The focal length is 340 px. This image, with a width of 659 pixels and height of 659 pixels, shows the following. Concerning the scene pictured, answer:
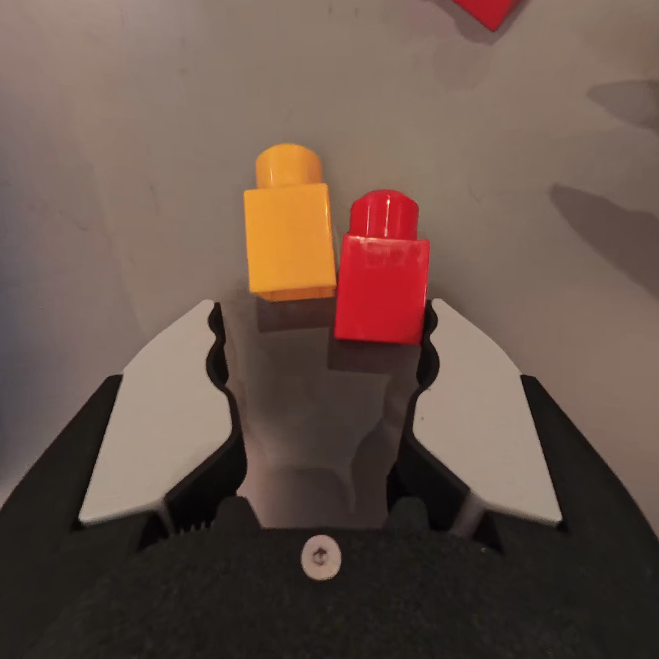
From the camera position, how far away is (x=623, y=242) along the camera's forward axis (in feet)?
0.484

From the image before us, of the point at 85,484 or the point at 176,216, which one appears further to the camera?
the point at 176,216

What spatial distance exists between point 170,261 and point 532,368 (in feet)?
0.552

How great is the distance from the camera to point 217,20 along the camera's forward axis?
0.509ft

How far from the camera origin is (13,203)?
155mm

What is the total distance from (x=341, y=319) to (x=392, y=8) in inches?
5.93

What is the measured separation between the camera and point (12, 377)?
6.01 inches

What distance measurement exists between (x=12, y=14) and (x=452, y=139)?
0.219 meters

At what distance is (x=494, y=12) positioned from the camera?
144 mm

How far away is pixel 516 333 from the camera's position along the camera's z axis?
0.485 ft

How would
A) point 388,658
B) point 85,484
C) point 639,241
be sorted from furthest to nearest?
point 639,241
point 85,484
point 388,658

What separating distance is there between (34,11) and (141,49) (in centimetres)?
5.7

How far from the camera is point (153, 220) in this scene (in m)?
0.153

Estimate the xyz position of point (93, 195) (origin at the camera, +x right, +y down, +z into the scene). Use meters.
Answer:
(-0.110, -0.063, 0.154)

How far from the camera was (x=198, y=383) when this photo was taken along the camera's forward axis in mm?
85

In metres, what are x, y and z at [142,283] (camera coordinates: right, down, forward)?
(-0.086, -0.022, 0.153)

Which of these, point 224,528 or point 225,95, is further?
point 225,95

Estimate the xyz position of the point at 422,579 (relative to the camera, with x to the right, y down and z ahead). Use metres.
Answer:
(0.013, 0.035, 0.048)

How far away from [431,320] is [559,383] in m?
0.076

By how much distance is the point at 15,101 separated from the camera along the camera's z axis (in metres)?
0.156

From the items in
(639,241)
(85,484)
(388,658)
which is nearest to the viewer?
(388,658)

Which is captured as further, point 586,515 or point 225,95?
point 225,95

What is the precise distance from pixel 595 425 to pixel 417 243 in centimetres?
11.3
